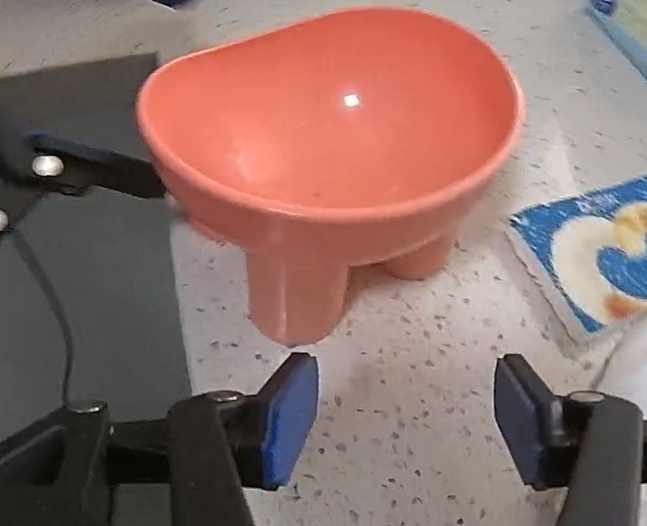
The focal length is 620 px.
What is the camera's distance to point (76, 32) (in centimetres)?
36.8

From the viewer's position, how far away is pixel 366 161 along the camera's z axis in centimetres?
26.2

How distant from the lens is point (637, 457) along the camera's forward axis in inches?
2.83

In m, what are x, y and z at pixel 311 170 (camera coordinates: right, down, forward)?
(-0.005, -0.039, 0.261)

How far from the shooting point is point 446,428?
225 millimetres

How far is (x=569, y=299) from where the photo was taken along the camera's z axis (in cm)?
25.7

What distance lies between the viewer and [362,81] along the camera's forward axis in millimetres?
264

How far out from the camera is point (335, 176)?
0.261m

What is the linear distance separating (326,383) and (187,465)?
0.163 meters

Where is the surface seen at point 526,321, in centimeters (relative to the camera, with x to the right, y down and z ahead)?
(8.6, 2.6, 25.7)

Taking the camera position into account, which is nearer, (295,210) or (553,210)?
(295,210)

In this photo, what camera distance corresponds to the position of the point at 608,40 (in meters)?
0.410

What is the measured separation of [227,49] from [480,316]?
0.152 m

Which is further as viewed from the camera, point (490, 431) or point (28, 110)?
point (28, 110)

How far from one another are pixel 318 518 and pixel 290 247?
93 millimetres

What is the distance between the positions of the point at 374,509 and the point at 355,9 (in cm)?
20.1

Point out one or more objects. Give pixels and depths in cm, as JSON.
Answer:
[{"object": "coral-pink footed bowl", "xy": [333, 122], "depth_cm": 26.5}, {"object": "speckled counter", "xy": [429, 449], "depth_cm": 22.0}]

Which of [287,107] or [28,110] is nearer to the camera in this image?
[287,107]
